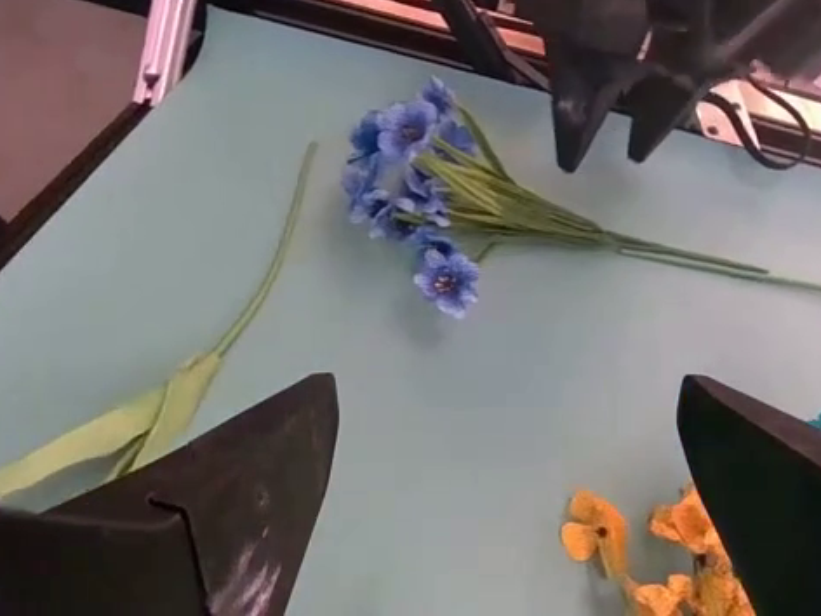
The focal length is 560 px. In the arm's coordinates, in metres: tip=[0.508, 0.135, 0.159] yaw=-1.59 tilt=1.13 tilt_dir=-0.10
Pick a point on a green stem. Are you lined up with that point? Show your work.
Green stem: pixel (239, 326)
Where the gripper would land if it went straight down: below the image
Gap right in the image ≈ -0.099 m
Gap up in the image ≈ 0.124 m
Image right, in the arm's axes = (cos(yaw), sin(yaw)) = (cos(-1.59), sin(-1.59)) = (-0.019, -1.000)
Image up, in the arm's axes = (-sin(yaw), cos(yaw)) = (1.000, -0.019)
Move = gap right * image right + gap up * image up = -0.099 * (-0.019, -1.000) + 0.124 * (1.000, -0.019) = (0.126, 0.097) m
New position = tip + move = (0.508, 0.135) + (0.126, 0.097) = (0.634, 0.232) m
Distance to move = sqrt(0.126^2 + 0.097^2) = 0.159 m
Lined up (within 0.02 m)? 0.159 >= 0.02, so no
